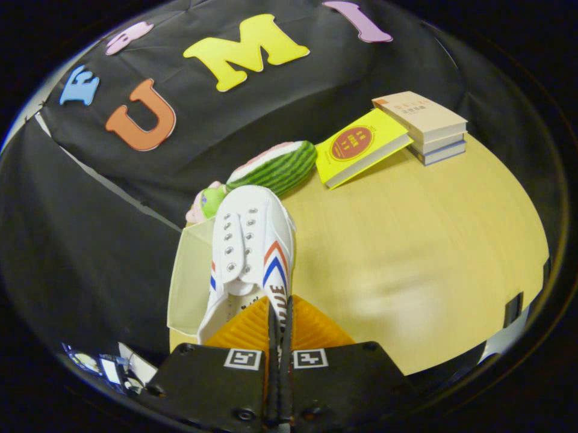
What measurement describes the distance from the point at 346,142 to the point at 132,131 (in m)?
0.831

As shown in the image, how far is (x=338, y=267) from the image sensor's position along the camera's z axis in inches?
15.09

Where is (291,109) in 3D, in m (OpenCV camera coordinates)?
(0.015, -0.444, 0.597)

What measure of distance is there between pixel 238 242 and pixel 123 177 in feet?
3.175

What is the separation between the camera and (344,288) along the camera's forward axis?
348 mm

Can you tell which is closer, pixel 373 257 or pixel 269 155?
pixel 373 257

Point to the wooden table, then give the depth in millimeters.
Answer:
(407,240), 348 millimeters

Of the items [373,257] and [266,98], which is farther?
[266,98]

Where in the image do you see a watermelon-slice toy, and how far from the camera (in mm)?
(274, 165), 488 mm

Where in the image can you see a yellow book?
(359, 144)

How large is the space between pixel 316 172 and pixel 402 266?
413mm

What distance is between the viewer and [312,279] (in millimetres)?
389

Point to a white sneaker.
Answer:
(250, 252)

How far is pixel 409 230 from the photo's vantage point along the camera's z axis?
358 mm

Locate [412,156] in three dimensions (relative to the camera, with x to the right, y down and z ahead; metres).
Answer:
(0.360, -0.201, 0.453)

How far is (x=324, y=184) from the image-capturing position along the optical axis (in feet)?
1.804

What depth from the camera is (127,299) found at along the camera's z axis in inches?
21.60

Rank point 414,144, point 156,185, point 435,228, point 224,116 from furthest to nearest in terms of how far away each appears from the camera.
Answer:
point 156,185
point 224,116
point 414,144
point 435,228

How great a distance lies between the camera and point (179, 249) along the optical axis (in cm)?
38.1

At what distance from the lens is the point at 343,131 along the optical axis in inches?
20.87

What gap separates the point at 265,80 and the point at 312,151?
348 mm

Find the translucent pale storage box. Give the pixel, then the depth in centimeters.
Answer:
(188, 288), 36.2 centimeters
